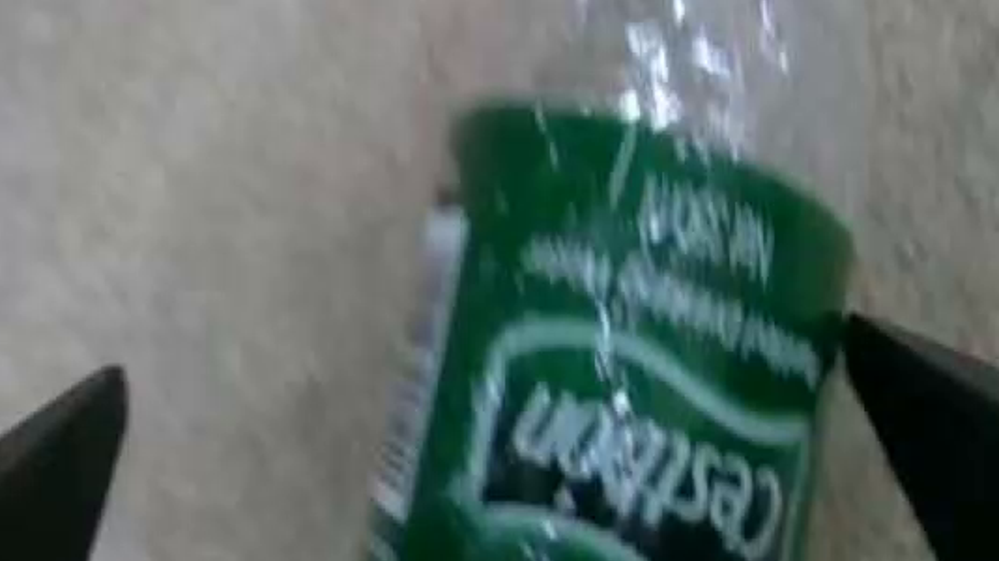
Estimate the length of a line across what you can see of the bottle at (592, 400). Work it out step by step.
Real span ~ 5.4 cm
Edges: (406, 371), (818, 437)
Span in pixels = sqrt((818 - 406)**2 + (437 - 371)**2) = 417 px
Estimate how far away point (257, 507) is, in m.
0.176
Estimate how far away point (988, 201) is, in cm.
15.8
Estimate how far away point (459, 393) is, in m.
0.116
